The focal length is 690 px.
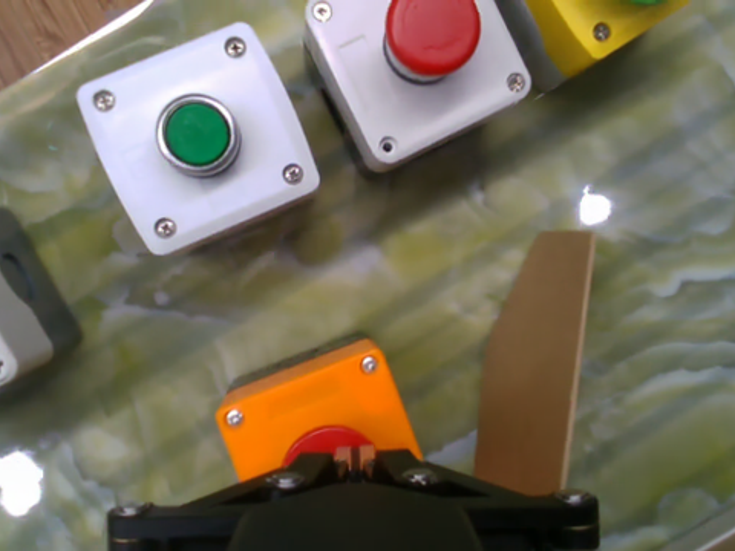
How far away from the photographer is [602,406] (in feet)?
1.173

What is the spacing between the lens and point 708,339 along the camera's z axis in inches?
14.25

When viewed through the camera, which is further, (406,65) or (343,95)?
(343,95)

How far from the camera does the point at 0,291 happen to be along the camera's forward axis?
0.267 metres

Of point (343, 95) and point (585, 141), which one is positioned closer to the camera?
point (343, 95)

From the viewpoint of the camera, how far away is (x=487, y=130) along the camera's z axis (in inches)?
13.65

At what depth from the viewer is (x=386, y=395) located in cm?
28.2

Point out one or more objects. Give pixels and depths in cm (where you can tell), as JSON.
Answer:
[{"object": "orange square box", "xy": [313, 406], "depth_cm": 28.0}, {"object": "green cap", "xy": [198, 136], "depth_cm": 24.8}, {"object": "yellow box", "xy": [607, 19]}, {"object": "red cap", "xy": [316, 449]}]

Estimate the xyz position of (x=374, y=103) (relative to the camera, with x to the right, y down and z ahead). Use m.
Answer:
(0.003, -0.068, 0.272)

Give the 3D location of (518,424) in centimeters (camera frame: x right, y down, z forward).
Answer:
(6.3, 6.2, 29.0)

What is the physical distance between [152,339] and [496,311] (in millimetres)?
171

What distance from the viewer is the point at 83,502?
334mm

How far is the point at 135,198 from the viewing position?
0.259 meters

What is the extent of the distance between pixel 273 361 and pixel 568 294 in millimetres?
144

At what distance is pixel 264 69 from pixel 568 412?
0.172 m

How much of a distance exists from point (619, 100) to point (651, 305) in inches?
4.19

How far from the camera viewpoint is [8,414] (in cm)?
32.9
